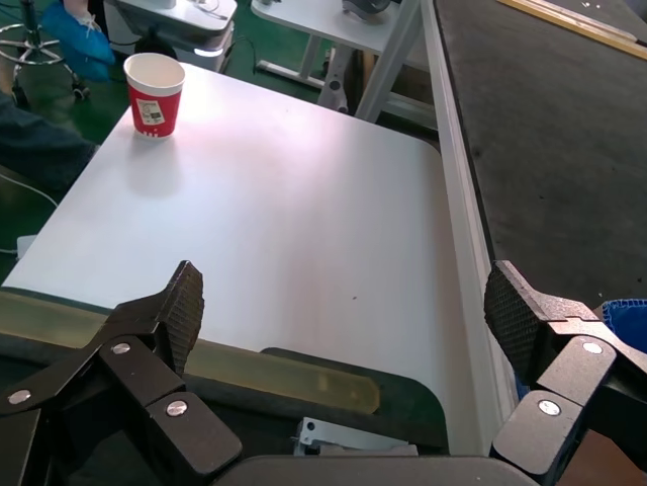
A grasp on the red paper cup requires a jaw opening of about 7.5 cm.
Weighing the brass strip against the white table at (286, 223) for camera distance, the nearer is the brass strip.
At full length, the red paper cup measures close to 12.8 cm.
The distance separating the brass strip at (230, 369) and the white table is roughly 28.6 cm.
